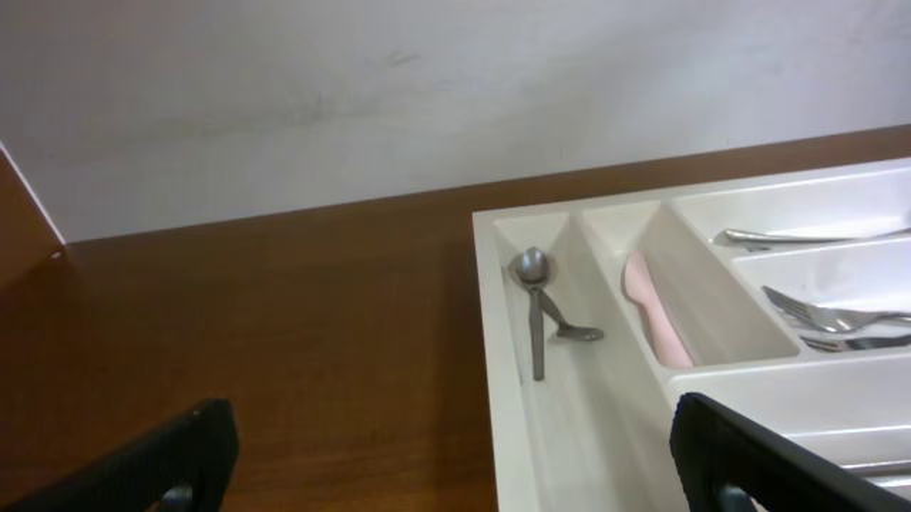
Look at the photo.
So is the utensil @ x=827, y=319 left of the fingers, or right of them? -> right
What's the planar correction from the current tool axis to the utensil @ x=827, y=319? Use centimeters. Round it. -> right 27 centimeters, down 11 centimeters
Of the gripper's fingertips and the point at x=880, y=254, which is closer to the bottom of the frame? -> the gripper's fingertips
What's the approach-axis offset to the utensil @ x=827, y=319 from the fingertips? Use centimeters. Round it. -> 21 centimeters
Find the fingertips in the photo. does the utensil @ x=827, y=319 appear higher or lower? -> higher
